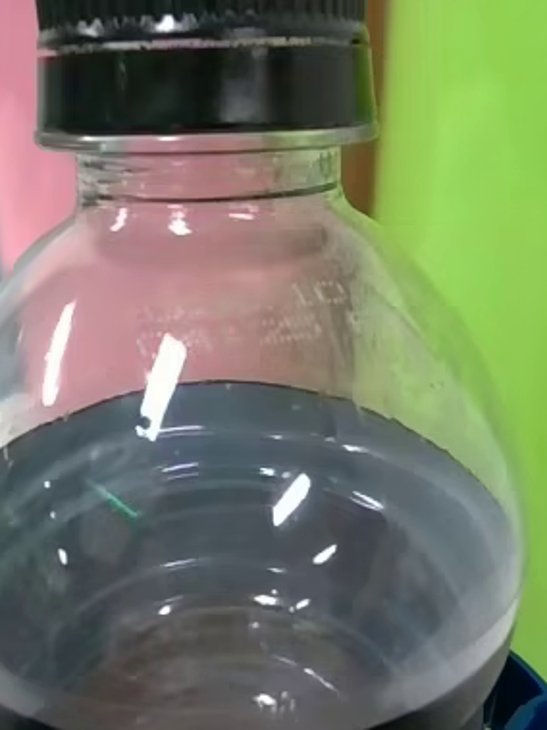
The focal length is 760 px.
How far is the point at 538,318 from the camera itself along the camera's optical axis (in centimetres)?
16.9

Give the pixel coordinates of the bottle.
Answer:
(218, 522)

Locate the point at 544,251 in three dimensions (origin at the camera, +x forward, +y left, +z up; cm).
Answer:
(16.1, -5.6, 2.4)

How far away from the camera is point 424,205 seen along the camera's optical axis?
18.1 cm

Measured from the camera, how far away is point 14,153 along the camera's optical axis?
0.764 feet

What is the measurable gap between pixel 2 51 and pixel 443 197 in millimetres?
135

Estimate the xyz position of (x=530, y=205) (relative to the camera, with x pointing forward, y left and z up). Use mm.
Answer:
(159, -52, 33)

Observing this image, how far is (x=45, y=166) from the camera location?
228 millimetres

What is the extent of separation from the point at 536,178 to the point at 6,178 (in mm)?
165

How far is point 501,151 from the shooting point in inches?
6.24

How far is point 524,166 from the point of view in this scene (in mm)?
156

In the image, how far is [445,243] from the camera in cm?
17.9

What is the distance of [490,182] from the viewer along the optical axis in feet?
0.54
